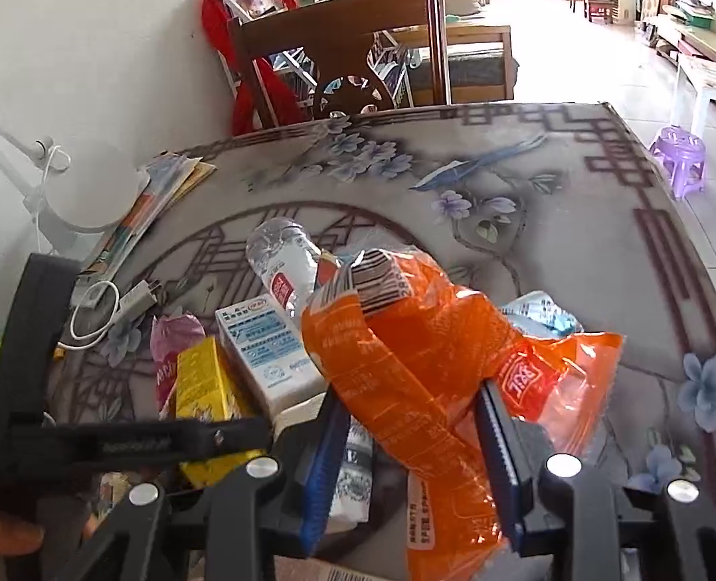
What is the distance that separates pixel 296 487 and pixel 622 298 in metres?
0.306

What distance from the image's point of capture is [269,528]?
0.066m

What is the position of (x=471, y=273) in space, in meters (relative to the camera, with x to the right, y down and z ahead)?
(0.097, -0.015, 0.340)

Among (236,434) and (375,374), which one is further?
(236,434)

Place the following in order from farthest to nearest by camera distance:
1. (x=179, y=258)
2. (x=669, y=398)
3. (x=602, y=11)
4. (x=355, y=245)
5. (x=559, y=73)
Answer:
(x=602, y=11)
(x=559, y=73)
(x=179, y=258)
(x=355, y=245)
(x=669, y=398)

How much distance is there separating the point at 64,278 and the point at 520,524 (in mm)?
189

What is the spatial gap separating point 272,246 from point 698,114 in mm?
1864

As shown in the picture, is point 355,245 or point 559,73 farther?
point 559,73

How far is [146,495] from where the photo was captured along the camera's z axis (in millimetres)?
67

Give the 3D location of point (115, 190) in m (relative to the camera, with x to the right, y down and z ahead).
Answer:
(-0.358, -0.142, 0.508)

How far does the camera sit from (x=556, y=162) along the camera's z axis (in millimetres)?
419

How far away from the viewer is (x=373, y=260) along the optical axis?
0.390 ft

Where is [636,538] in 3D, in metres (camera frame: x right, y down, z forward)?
(0.052, 0.049, 0.054)

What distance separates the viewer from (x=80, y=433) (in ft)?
0.382

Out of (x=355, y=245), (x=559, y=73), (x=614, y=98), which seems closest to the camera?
(x=355, y=245)

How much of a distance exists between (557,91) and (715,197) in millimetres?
1224

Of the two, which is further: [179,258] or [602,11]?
[602,11]

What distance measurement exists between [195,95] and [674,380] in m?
1.072

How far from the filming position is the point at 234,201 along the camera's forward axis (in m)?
0.531

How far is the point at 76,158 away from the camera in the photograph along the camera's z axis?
1.549 ft

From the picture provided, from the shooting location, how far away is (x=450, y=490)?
0.112 metres

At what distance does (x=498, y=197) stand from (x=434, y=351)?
330 mm

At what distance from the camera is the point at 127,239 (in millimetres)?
517
